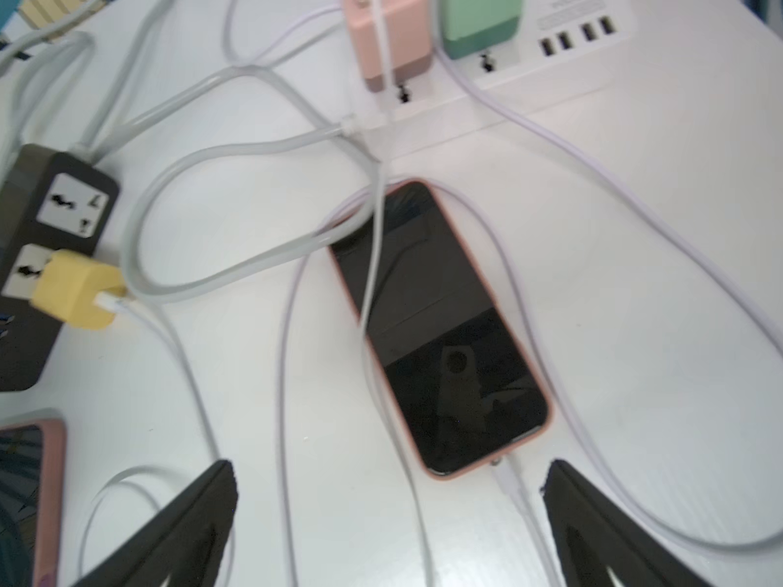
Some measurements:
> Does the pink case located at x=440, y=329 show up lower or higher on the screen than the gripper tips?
higher
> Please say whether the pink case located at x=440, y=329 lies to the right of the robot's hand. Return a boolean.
true
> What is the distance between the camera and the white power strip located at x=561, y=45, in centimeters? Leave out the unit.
18.7
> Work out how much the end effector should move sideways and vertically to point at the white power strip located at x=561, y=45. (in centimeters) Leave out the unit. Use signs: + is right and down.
(+9.6, -12.0)
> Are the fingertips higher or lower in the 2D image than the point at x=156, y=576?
higher
